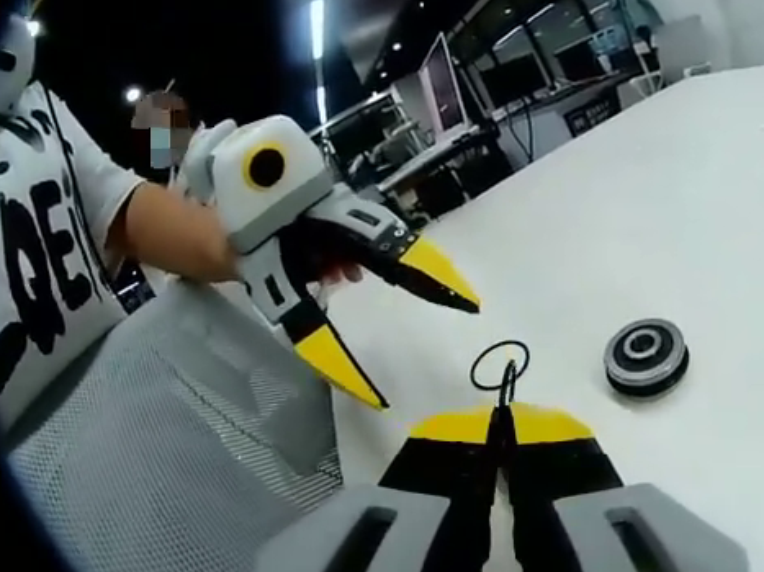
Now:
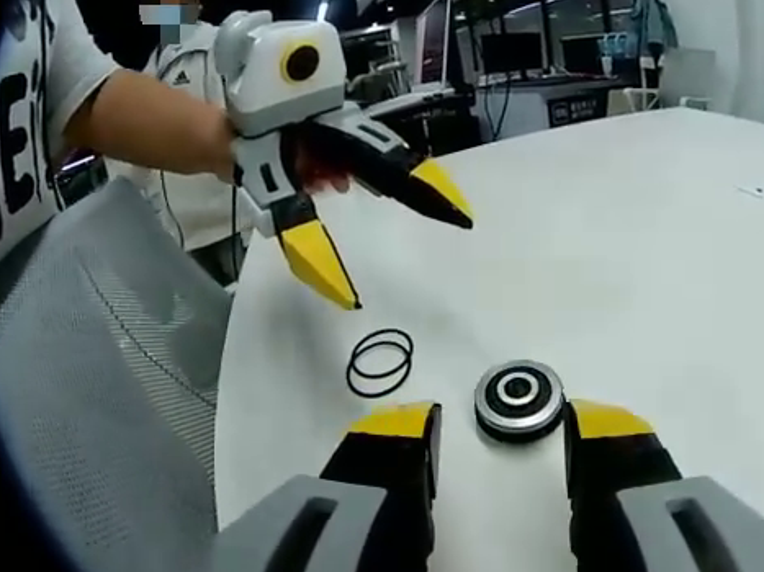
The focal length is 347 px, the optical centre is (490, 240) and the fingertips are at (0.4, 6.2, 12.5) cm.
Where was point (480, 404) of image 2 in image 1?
[610, 364]
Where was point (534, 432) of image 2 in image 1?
[662, 381]
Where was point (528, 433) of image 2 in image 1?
[657, 383]
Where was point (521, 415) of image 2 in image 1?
[647, 368]
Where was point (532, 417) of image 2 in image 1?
[658, 367]
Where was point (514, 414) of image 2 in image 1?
[641, 368]
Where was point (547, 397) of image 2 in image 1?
[669, 347]
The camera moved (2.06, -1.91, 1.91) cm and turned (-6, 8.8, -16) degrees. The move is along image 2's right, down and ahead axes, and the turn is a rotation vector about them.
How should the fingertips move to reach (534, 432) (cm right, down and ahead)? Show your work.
Same point in image 1: (662, 381)
Lens distortion: significant, but it mostly cancels in the depth
With the camera's turn undone = (662, 381) rotated by (6, -8.8, 16) degrees = (560, 365)
Shift in y = 365 − 432 = -67 px
Pixels from centre = 365 − 240 = 125 px
Depth = (focal length × move down − pixels from centre × move ahead) ÷ shift = (347 × (-1.91) − 125 × 1.91) ÷ (-67) = (-662.77 − 238.75) ÷ (-67) = -901.52 ÷ (-67) = 13.5 cm
Right of the camera ≈ 1.9 cm
Down from the camera ≈ 8.4 cm
From the fingertips = (right, down, depth) − fingertips = (1.9, 8.4, 13.5) − (0.4, 6.2, 12.5) = (1.5, 2.2, 1.0) cm
If I closed now, would that point be between the fingertips? no
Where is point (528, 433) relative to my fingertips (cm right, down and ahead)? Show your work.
Same point in image 1: (657, 383)
Lens distortion: significant, but it mostly cancels in the depth
With the camera's turn undone = (657, 383) rotated by (6, -8.8, 16) degrees = (555, 366)
Shift in y = 366 − 433 = -67 px
Pixels from centre = 366 − 240 = 126 px
Depth = (focal length × move down − pixels from centre × move ahead) ÷ shift = (347 × (-1.91) − 126 × 1.91) ÷ (-67) = (-662.77 − 240.66) ÷ (-67) = -903.43 ÷ (-67) = 13.5 cm
Right of the camera ≈ 1.7 cm
Down from the camera ≈ 8.5 cm
From the fingertips = (right, down, depth) − fingertips = (1.7, 8.5, 13.5) − (0.4, 6.2, 12.5) = (1.3, 2.3, 1.0) cm
If I closed now, would that point be between the fingertips? no
